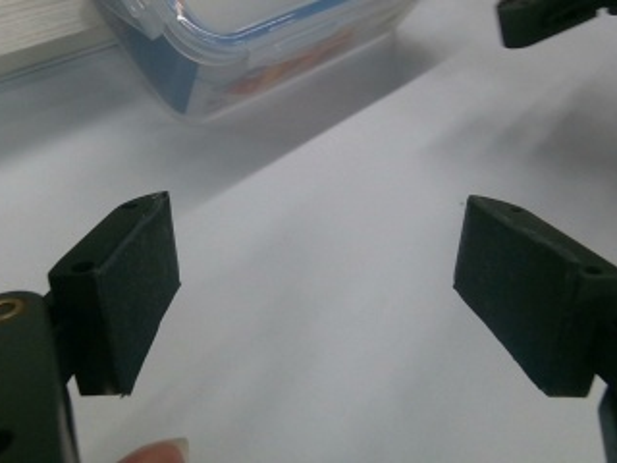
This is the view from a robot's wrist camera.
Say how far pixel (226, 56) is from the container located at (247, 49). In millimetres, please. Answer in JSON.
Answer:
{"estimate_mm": 11}
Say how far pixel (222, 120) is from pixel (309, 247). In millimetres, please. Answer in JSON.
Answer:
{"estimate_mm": 82}
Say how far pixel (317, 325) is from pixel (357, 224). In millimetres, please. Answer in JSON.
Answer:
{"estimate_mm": 56}
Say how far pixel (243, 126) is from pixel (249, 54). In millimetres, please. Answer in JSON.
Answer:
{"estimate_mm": 47}
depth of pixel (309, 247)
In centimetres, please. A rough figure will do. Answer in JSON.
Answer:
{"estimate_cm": 19}
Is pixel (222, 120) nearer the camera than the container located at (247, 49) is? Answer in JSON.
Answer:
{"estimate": false}
